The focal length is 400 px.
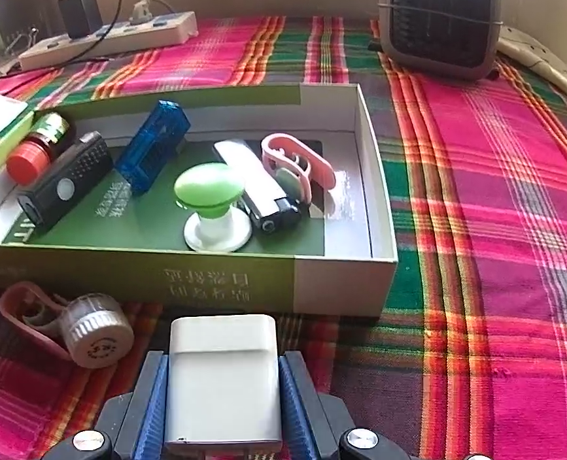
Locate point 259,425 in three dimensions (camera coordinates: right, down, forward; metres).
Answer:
(-0.005, 0.052, 0.099)

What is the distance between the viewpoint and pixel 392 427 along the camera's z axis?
0.428ft

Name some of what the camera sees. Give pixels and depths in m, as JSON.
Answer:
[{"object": "white plug adapter", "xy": [223, 385], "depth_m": 0.104}, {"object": "grey wheel", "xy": [71, 327], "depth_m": 0.134}]

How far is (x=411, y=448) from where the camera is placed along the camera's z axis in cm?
12.4

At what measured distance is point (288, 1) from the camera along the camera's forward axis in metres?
0.533

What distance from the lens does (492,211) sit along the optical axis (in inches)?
8.42

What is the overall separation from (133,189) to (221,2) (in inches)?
18.26

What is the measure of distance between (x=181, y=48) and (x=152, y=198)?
287mm

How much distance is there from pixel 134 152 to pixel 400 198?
0.154m

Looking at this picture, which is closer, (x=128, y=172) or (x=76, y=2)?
(x=128, y=172)

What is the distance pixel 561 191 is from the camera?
0.230 m

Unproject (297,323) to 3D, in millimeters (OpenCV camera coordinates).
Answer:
(6, 38, 164)

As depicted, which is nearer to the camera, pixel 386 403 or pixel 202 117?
pixel 386 403

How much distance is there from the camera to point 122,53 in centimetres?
44.9

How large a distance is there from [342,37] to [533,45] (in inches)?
10.53

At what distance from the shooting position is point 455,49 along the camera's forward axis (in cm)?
32.7

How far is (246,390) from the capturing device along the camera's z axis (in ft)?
0.341

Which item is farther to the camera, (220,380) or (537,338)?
(537,338)
